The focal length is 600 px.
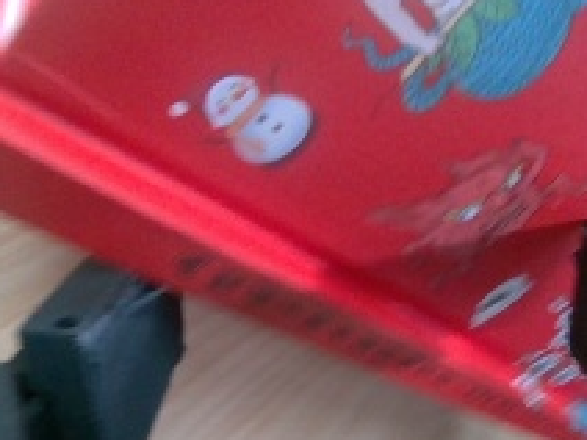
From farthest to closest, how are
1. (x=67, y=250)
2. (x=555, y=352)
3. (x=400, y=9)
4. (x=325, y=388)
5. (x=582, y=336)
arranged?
(x=325, y=388) → (x=67, y=250) → (x=555, y=352) → (x=582, y=336) → (x=400, y=9)

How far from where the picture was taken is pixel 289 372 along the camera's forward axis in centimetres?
20.6

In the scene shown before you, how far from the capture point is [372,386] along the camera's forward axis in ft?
0.745

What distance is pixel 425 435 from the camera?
0.233 metres

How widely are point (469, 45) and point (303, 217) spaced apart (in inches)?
1.68

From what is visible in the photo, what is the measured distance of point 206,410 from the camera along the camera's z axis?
0.592 feet

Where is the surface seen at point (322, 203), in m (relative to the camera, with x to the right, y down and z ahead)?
(0.005, -0.003, 0.107)

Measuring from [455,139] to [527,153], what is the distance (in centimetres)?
2.0

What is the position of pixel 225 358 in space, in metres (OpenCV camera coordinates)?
(-0.022, 0.045, 0.193)

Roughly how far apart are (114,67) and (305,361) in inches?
5.84

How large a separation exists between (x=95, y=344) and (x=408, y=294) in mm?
72

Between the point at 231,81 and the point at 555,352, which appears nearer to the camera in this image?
the point at 231,81

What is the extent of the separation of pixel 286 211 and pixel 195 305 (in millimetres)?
98

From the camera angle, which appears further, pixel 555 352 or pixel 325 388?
pixel 325 388

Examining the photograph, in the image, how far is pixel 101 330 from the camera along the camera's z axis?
0.070 meters

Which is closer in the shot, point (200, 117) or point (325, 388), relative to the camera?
point (200, 117)

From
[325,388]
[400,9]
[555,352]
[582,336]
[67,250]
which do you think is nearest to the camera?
[400,9]

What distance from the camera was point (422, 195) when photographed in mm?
109

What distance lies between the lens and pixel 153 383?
8.7 cm

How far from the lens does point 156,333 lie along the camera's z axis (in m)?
0.086

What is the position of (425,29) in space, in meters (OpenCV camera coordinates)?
(0.017, -0.024, 0.076)

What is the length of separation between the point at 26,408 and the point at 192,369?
117 millimetres

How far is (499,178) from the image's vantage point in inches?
4.31
